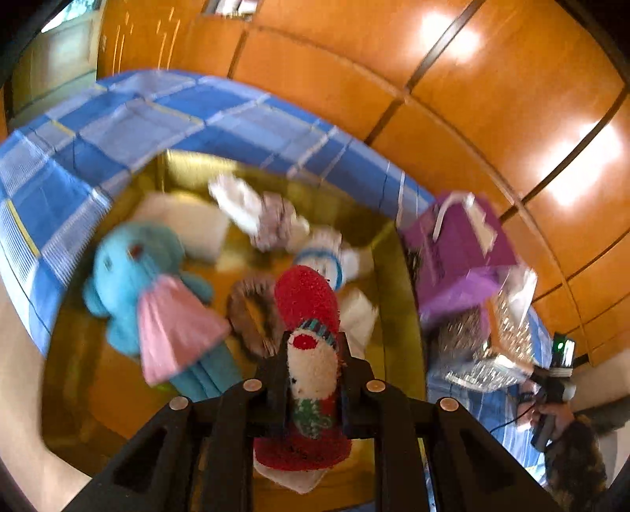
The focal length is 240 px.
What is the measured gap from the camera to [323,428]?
2.74 inches

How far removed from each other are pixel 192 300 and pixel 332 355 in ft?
0.353

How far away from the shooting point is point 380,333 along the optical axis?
243 mm

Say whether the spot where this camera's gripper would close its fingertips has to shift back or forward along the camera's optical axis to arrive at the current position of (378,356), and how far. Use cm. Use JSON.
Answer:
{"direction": "forward", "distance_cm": 9.6}

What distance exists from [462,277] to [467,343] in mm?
86

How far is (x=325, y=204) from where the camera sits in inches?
10.09

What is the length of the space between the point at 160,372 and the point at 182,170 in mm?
194

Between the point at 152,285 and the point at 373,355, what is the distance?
20.1 centimetres

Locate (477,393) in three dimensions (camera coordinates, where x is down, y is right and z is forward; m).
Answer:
(0.168, 0.234, 0.256)

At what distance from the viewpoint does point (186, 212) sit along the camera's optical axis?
0.195 meters

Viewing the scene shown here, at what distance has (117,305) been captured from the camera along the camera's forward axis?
4.52 inches

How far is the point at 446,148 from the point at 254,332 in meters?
0.519

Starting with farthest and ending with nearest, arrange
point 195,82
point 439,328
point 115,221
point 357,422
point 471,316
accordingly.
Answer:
1. point 195,82
2. point 439,328
3. point 471,316
4. point 115,221
5. point 357,422

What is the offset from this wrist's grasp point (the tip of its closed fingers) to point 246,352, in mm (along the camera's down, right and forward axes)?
(26, -53, 50)

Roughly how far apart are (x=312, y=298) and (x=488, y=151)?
53.9cm

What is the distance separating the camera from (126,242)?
0.113 m

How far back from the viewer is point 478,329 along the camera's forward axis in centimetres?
19.7

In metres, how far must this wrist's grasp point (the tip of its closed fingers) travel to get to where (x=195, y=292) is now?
0.092

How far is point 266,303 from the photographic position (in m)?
0.195

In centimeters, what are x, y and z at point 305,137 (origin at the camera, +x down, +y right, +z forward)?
(-24.2, -1.3, 37.8)

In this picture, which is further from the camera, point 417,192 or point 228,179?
point 417,192

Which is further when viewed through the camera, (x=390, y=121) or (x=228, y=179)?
(x=390, y=121)

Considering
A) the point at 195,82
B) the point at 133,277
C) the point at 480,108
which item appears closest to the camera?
the point at 133,277

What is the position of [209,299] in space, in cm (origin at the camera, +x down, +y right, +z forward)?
(1.9, -7.9, 17.3)

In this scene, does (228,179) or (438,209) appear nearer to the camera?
(228,179)

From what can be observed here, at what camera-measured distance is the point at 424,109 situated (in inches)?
14.66

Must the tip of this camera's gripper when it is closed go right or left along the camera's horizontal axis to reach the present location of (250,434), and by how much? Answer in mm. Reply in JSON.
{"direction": "left", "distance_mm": 18}
